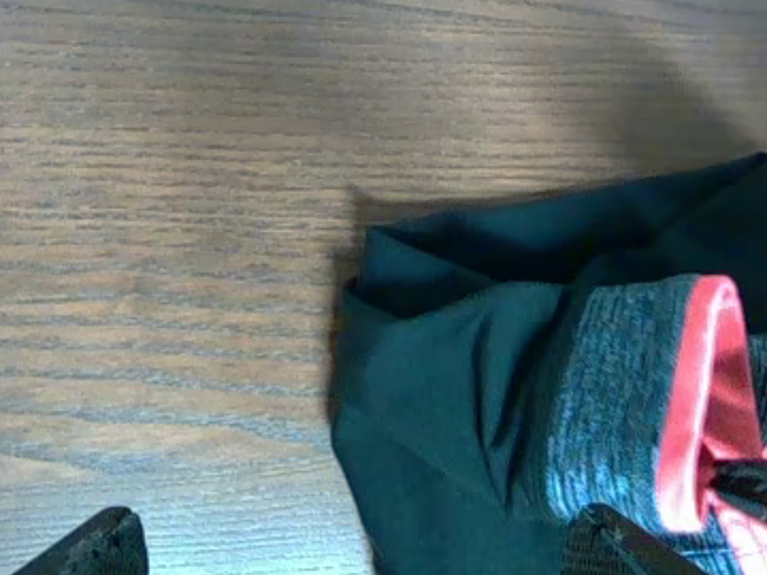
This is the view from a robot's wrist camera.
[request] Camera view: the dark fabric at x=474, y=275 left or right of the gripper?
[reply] Right
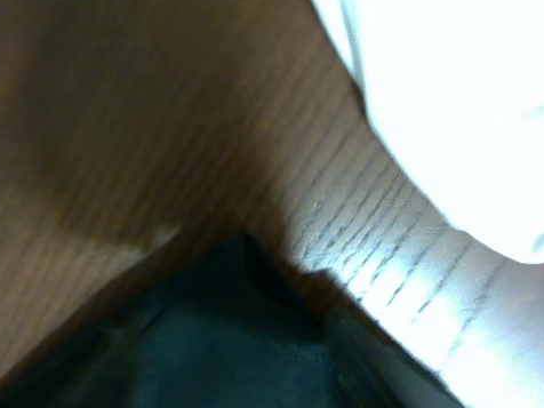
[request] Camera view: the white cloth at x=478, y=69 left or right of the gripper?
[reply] Right
